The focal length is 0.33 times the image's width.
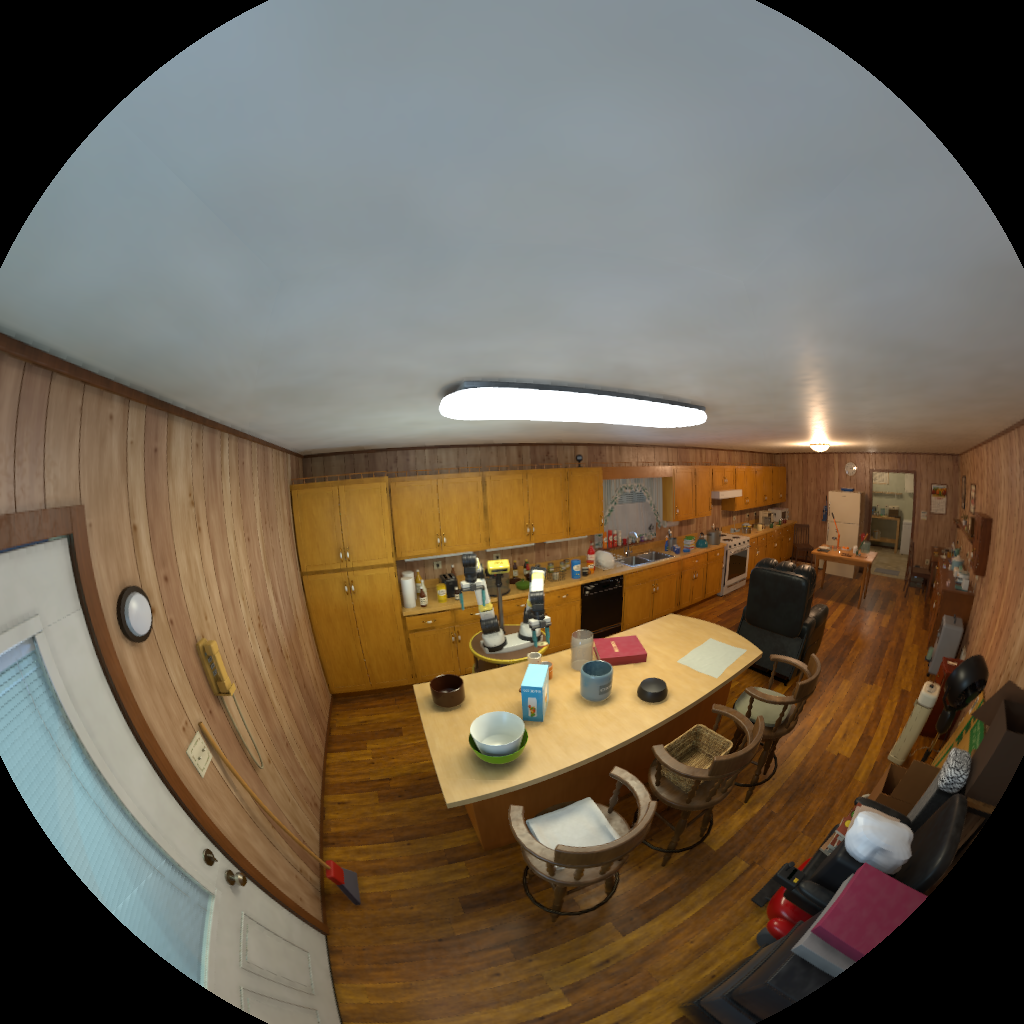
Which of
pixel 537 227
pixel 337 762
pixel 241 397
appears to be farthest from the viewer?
pixel 337 762

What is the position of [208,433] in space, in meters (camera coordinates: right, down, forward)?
(-1.365, -0.353, 1.080)

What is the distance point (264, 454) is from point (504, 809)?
102.01 inches

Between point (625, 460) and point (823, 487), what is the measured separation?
5.115 m

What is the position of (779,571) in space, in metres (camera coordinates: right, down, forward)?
(2.487, 0.553, 2.466)

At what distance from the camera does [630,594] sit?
12.890ft

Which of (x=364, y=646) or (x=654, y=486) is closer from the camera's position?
(x=364, y=646)

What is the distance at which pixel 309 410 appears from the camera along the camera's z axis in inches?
52.51

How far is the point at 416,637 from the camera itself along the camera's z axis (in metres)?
3.002

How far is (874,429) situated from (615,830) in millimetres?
3559

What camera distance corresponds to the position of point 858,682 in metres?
1.823

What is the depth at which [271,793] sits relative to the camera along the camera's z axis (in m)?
0.936

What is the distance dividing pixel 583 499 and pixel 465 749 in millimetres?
3079

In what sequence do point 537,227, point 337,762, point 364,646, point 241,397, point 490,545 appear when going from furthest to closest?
point 490,545 → point 364,646 → point 337,762 → point 241,397 → point 537,227

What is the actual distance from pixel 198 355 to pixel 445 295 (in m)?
0.651

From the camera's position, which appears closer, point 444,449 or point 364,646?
point 364,646

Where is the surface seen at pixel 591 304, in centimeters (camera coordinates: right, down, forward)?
(17.3, -45.2, 63.7)

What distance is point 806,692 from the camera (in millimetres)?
1111

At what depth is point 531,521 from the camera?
3.655 meters

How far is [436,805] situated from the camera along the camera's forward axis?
1.634 metres

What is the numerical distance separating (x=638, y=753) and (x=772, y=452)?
7.267m

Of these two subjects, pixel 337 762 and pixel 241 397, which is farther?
pixel 337 762

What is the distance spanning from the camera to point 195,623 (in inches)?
33.49
